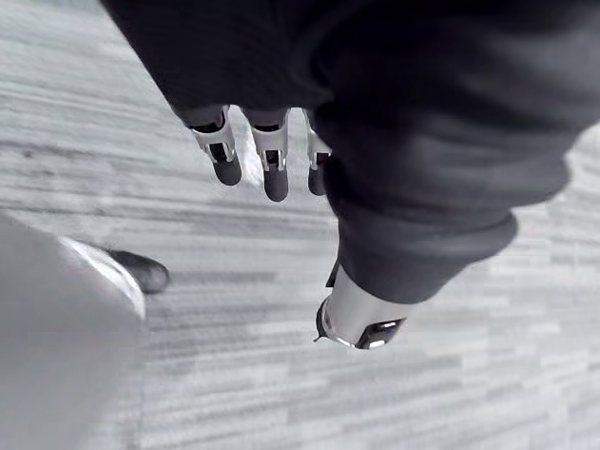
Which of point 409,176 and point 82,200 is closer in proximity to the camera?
point 409,176

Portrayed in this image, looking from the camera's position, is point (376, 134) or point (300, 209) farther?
point (300, 209)

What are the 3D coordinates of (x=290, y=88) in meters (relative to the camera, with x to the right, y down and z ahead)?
(-0.002, -0.034, 0.073)

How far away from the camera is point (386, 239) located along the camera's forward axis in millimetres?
77

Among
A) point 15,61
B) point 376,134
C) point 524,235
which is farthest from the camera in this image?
point 524,235

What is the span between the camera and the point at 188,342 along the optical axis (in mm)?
560

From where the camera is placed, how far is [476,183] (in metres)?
0.061

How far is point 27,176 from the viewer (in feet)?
1.611

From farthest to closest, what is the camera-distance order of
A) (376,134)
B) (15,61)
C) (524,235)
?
(524,235), (15,61), (376,134)

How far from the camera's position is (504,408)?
0.901 m

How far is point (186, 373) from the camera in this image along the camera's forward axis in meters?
0.556

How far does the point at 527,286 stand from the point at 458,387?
1.438 feet

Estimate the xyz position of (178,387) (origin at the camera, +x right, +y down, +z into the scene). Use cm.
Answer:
(-23.3, 31.2, 54.9)

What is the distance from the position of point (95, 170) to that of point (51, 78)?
0.551 feet

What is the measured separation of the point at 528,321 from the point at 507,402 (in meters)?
0.281

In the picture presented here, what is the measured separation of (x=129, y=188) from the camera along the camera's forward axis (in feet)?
1.772

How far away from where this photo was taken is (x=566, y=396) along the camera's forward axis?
3.441 feet

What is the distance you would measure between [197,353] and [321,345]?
27.1 cm

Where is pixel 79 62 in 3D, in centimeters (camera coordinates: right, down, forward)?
(-38.7, -28.5, 52.7)

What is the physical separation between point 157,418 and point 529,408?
1177 mm

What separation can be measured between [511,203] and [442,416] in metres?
0.982

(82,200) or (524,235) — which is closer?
(82,200)

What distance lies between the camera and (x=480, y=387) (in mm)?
858
